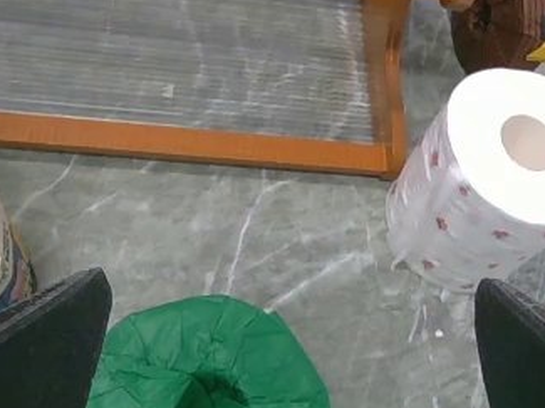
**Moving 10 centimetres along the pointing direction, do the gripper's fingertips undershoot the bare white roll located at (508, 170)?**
yep

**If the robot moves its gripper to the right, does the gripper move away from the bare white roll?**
nope

